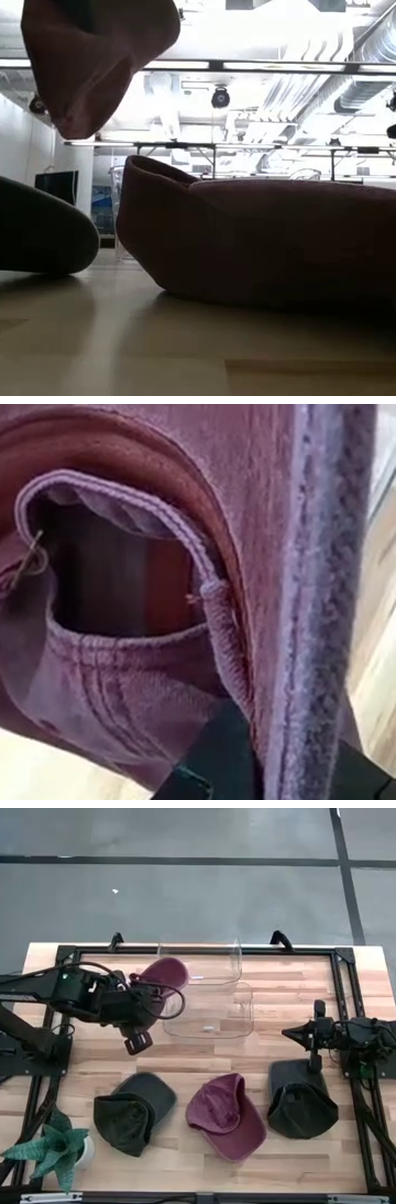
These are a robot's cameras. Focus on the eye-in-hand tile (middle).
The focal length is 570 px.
The estimated depth of the point at 122,632 from the camera is 0.150 metres.
Seen from the camera, the cap at 16,473 lies at a depth of 0.153 metres.
Seen from the camera, the point at 377,543 lies at a depth of 0.383 metres.
The point at 340,621 is at a depth of 0.060 metres.
The Euclidean distance from the point at 340,621 to the cap at 16,473 measures 0.117 metres.
In this image, the depth of the point at 389,549 is roughly 0.381 metres.
